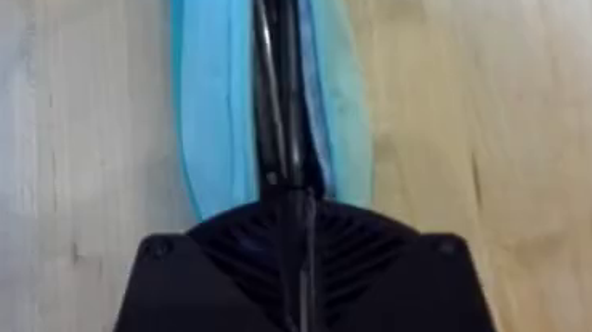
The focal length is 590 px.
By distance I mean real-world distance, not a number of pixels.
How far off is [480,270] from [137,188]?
0.18 meters

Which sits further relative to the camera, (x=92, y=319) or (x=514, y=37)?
(x=514, y=37)

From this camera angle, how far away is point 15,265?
0.922 feet

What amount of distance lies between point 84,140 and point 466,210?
203 millimetres

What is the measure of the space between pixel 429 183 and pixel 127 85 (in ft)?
0.55

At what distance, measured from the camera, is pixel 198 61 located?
0.24m

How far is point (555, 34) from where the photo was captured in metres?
0.35

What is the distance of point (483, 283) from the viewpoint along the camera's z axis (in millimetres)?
311

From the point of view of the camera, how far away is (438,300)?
138 mm

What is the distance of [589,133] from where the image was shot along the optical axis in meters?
0.34

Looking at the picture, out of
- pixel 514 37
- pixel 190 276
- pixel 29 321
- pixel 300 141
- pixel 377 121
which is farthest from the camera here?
pixel 514 37

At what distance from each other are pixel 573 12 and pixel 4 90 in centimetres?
32.3

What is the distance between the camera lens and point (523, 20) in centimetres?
34.4

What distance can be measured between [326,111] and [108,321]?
0.497 ft

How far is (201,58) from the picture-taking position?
23.6cm

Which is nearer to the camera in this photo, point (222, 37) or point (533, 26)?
point (222, 37)

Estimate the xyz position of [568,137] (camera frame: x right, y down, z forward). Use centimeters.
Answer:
(15.6, -1.7, 33.5)

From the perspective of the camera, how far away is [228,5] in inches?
8.95

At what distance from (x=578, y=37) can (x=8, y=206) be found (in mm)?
328

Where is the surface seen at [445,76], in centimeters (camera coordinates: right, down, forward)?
(8.4, -5.1, 33.0)

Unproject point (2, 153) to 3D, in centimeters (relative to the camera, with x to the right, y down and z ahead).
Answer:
(-14.4, -0.6, 28.8)

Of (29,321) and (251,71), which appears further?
(29,321)

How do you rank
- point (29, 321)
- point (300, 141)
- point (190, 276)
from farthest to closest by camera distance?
point (29, 321)
point (300, 141)
point (190, 276)
